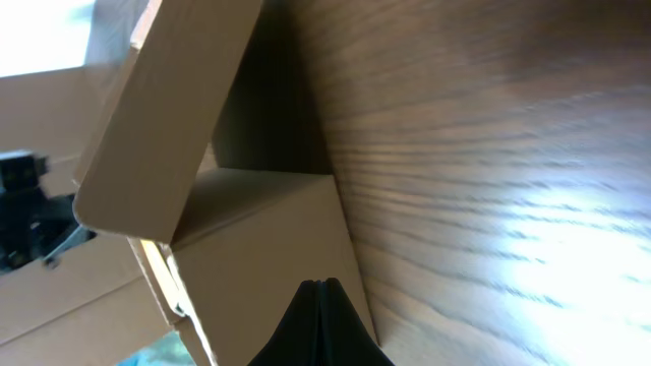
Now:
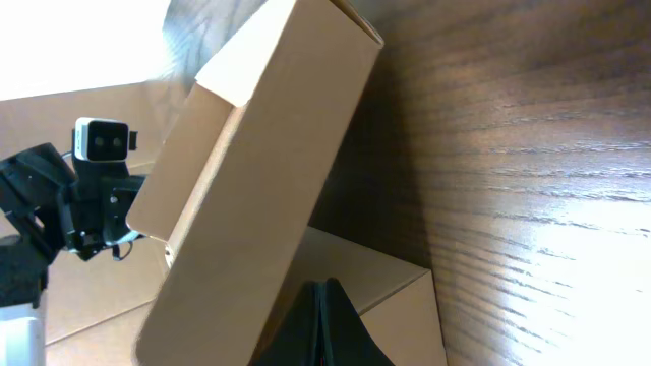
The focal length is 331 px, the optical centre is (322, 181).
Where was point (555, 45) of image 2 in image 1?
out of view
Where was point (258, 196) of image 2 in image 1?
[172, 96]
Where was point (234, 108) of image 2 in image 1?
hidden
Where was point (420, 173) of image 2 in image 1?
[316, 93]
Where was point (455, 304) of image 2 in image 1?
[354, 199]
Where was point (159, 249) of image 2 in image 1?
[116, 238]
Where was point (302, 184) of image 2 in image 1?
[209, 90]
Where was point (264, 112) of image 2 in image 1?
[171, 29]
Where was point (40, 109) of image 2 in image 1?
out of view
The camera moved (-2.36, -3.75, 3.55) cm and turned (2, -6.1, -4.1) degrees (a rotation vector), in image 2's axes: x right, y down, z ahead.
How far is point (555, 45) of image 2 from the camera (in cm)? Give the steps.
In image 1: out of view, so can't triangulate
Depth by eye ~ 8.9 cm
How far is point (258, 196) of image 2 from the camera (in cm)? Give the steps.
In image 1: (172, 96)
Lens distortion: small
Corrected for the turn = (172, 96) rotated by (-2, 6.1, 4.1) degrees = (219, 103)
Shift in y = 103 - 196 = -93 px
Pixels from centre = 103 - 181 = -78 px
Depth = (focal length * move down - pixels from centre * move ahead) / shift = (331 * (-3.75) - (-78) * 3.55) / (-93) = (-1241.25 - (-276.9)) / (-93) = -964.35 / (-93) = 10.4 cm
